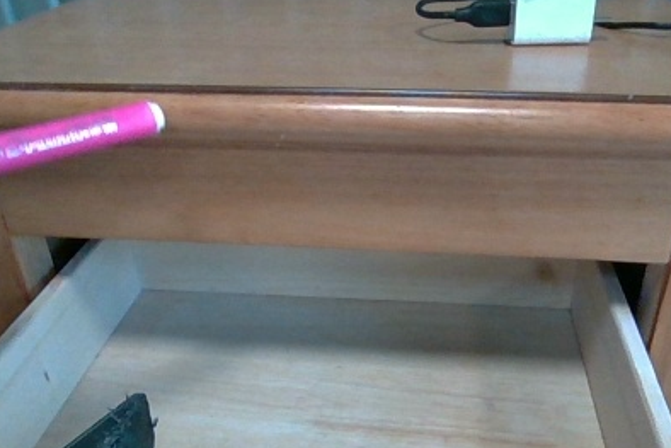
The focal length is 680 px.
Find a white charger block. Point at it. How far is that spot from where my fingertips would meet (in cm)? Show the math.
Where the fingertips would meet: pixel (417, 412), depth ≈ 10.0 cm
White charger block: pixel (554, 5), depth ≈ 38.0 cm
Forward = object depth - fingertip depth = 38.0 - 10.0 = 28.0 cm
Right of the fingertips ≈ 9.9 cm
Down from the fingertips ≈ -16.6 cm
Straight-line distance = sqrt(forward^2 + right^2 + down^2) = sqrt(28.0^2 + 9.9^2 + (-16.6)^2) = 34.0 cm
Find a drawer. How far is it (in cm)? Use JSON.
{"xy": [428, 443], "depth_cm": 39.7}
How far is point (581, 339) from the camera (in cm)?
46.2
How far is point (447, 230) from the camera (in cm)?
35.7
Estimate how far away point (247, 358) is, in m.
0.466
